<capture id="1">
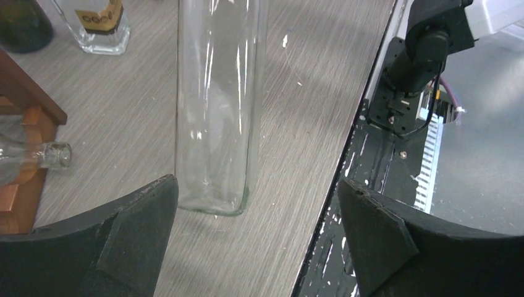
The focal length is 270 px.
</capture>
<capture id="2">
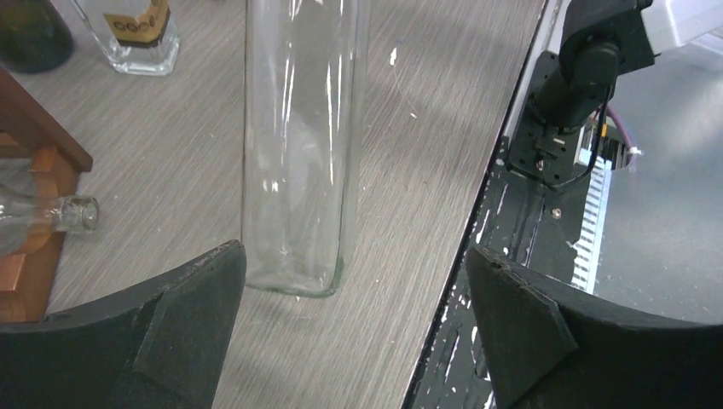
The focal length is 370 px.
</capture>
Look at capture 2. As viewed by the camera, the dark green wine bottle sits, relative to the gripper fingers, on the left.
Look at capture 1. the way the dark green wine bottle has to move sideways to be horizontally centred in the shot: right.
